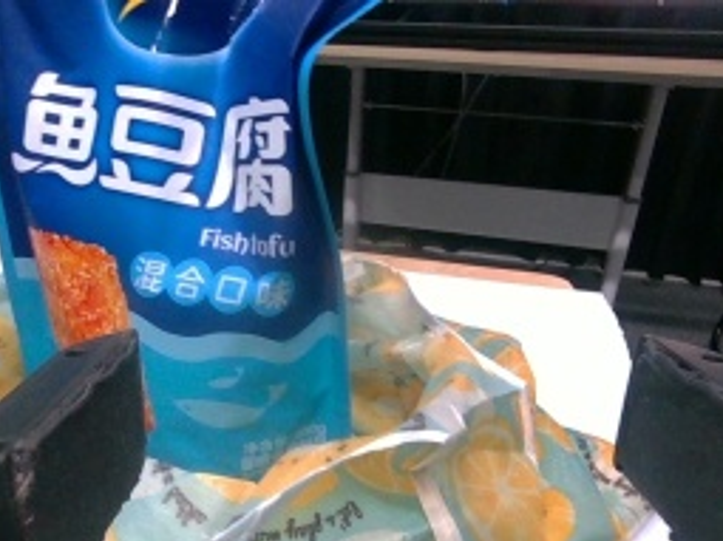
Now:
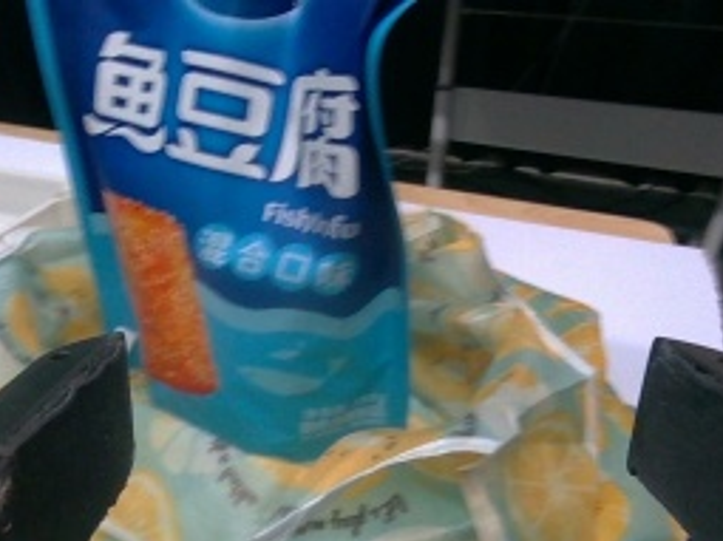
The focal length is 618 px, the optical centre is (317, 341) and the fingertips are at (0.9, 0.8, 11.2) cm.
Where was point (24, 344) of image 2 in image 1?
out of view
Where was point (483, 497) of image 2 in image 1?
[436, 498]
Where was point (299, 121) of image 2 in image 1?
[232, 148]
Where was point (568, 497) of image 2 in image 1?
[516, 500]
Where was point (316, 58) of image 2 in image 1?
[247, 88]
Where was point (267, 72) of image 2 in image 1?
[200, 104]
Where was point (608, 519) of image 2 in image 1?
[555, 521]
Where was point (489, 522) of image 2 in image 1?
[444, 524]
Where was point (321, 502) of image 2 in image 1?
[277, 503]
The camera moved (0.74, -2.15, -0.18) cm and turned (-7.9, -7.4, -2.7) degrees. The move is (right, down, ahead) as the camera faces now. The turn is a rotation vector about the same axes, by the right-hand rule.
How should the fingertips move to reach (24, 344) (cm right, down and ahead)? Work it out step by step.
In image 1: out of view, so can't triangulate
Depth by eye ≈ 21.9 cm
Right of the camera = (x − centre x) × depth / focal length = (24 − 317) × 21.9 / 618 = -10.4 cm
Down from the camera = (y − centre y) × depth / focal length = (344 − 341) × 21.9 / 618 = 0.1 cm
Offset = (right, down, depth) − fingertips = (-10.4, 0.1, 21.9) − (0.9, 0.8, 11.2) = (-11.3, -0.7, 10.7) cm
Between the fingers? no
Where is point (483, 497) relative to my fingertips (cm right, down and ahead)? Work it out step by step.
In image 1: (436, 498)
Lens distortion: small
Corrected for the turn = (436, 498) rotated by (7.9, 7.4, 2.7) degrees = (511, 421)
Shift in y = 421 − 497 = -76 px
Pixels from centre = 421 − 341 = 80 px
Depth = (focal length × move down − pixels from centre × move ahead) / shift = (618 × (-2.15) − 80 × (-0.18)) / (-76) = (-1328.7 − (-14.4)) / (-76) = -1314.3 / (-76) = 17.3 cm
Right of the camera = (x − centre x) × depth / focal length = (483 − 317) × 17.3 / 618 = 4.6 cm
Down from the camera = (y − centre y) × depth / focal length = (497 − 341) × 17.3 / 618 = 4.4 cm
Offset = (right, down, depth) − fingertips = (4.6, 4.4, 17.3) − (0.9, 0.8, 11.2) = (3.7, 3.6, 6.1) cm
Between the fingers? no
